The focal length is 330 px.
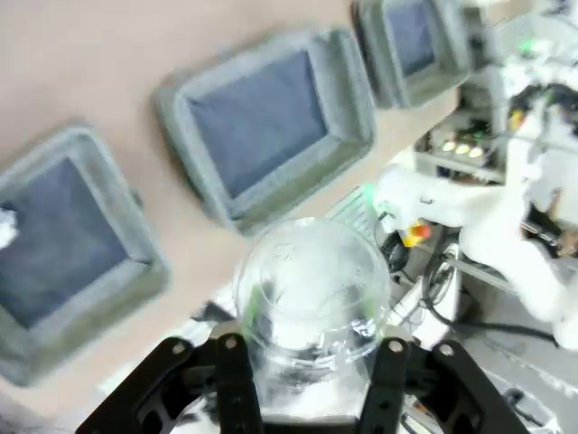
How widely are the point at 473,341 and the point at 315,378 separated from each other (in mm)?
3215

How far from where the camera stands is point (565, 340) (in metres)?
0.508

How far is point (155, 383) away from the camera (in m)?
0.088

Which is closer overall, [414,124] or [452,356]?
[452,356]

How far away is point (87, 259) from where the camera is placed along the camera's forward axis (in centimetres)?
36.7

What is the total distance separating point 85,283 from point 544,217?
7.949 ft

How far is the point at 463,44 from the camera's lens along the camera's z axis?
60.7 cm

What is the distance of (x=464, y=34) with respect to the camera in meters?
0.595

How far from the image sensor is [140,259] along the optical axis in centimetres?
40.9

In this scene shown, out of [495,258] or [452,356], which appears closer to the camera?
[452,356]

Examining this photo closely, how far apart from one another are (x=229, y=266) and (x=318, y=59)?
357 millimetres

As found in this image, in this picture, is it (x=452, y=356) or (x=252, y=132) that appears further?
(x=252, y=132)

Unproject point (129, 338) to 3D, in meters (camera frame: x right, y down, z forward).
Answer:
(-0.254, 0.182, 0.445)

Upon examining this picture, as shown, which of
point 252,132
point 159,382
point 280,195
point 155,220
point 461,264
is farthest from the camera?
point 461,264

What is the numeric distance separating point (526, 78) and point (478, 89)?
306 mm

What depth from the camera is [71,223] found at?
342 millimetres

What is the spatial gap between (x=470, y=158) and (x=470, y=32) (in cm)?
113.0

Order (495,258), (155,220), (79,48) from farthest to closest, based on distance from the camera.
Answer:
(495,258), (155,220), (79,48)

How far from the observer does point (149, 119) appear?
1.207ft

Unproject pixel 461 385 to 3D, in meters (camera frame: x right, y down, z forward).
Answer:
(0.052, 0.051, 0.084)

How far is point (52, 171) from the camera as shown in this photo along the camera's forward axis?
306 mm

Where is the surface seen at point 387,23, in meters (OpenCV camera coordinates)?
(0.154, -0.324, 0.456)

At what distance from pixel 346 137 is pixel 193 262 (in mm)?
325
